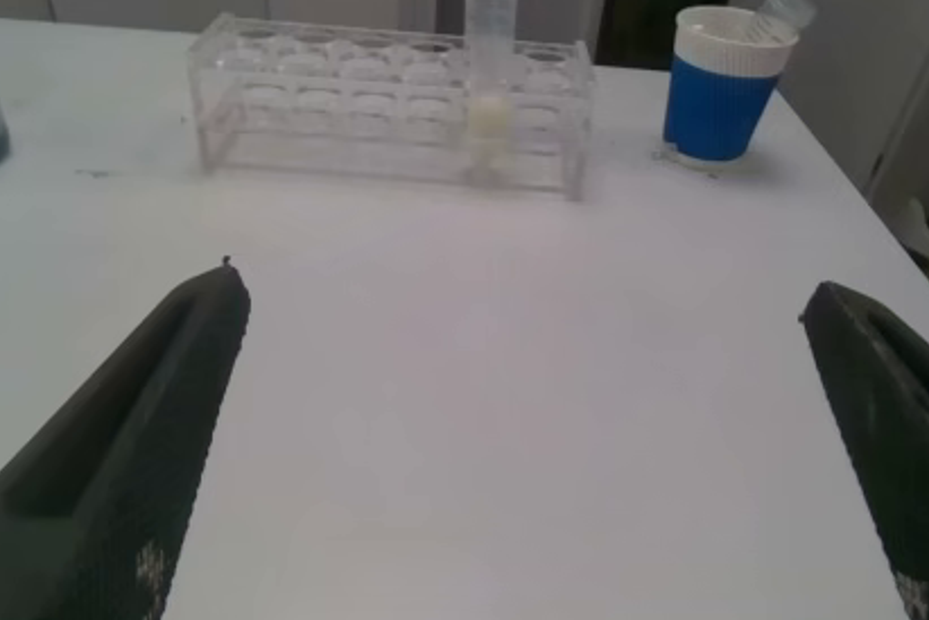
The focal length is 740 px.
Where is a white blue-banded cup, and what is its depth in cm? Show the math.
Pixel: (728, 66)
Endpoints: (720, 162), (739, 10)
Span in pixels = √((739 − 720)² + (162 − 10)²) = 153 px
Actual span ≈ 10.1 cm
Depth = focal length × actual span ÷ span in pixels = 740 × 10.1 ÷ 153 = 48.8 cm
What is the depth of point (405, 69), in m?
0.446
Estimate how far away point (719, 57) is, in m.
0.453
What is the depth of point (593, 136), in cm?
53.5
